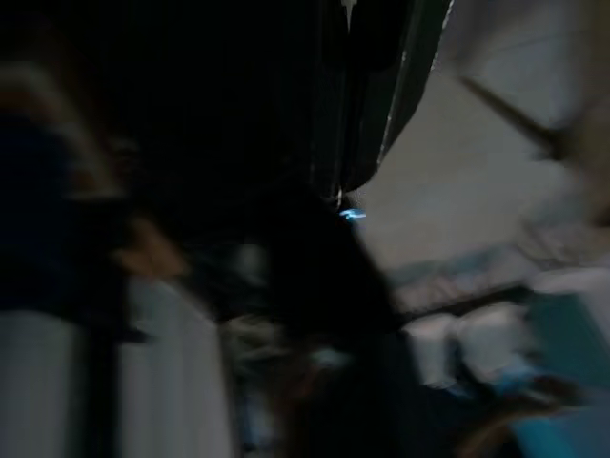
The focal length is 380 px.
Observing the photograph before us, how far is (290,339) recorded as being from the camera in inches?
36.19

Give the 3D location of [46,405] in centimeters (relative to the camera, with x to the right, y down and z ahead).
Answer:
(-58.2, 38.1, 82.6)

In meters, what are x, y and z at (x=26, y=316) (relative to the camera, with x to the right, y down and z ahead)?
(-0.637, 0.186, 0.840)

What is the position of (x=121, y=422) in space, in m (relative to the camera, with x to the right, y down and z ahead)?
(-0.483, 0.490, 0.967)

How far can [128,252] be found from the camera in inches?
34.03

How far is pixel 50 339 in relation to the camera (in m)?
0.868

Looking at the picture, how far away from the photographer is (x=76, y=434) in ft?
2.807

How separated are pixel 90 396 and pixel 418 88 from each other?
109.1 centimetres

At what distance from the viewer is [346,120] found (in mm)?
75

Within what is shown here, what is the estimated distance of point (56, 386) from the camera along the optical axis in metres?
0.850

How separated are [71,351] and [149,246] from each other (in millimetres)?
328

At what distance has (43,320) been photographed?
86.6 centimetres

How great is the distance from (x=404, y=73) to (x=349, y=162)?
0.84 inches

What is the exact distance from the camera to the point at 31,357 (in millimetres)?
828

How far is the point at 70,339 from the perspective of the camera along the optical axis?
0.906 m
